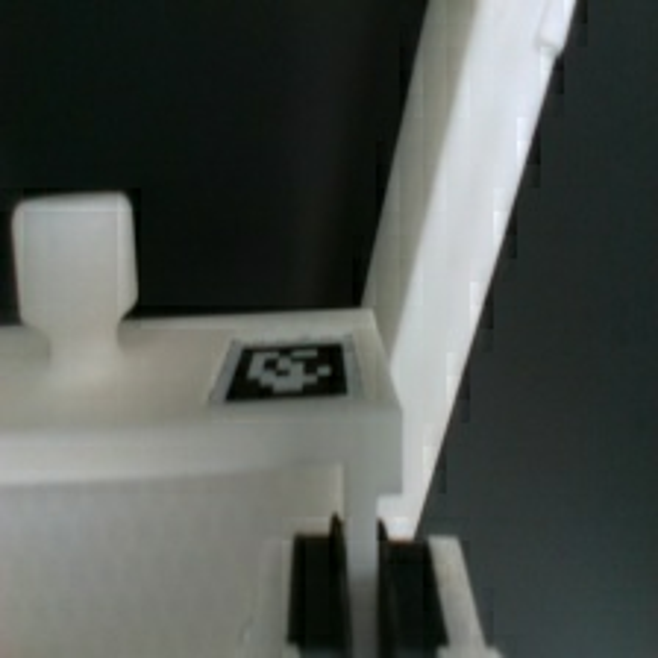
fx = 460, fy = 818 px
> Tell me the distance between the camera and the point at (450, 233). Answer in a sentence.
The camera is separated from the point at (450, 233) by 0.114 m.
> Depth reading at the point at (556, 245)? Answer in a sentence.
The depth at the point at (556, 245) is 0.155 m.
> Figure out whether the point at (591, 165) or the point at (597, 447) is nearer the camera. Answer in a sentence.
Of the point at (597, 447) and the point at (591, 165), nearest the camera position is the point at (591, 165).
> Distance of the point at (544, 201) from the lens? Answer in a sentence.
The depth of the point at (544, 201) is 0.150 m.
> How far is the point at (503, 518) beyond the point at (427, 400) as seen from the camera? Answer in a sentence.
The camera's distance to the point at (503, 518) is greater than its distance to the point at (427, 400) by 0.058 m.
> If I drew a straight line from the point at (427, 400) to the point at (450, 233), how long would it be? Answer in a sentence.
The point at (427, 400) and the point at (450, 233) sit about 0.028 m from each other.
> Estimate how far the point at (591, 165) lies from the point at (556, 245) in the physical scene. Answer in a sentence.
The distance of the point at (556, 245) from the point at (591, 165) is about 0.017 m.
